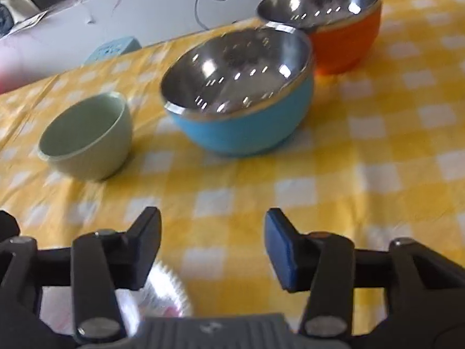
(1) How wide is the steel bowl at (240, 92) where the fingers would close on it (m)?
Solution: Looks like 0.108 m.
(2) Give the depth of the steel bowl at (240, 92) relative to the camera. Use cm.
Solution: It's about 33.2 cm away.
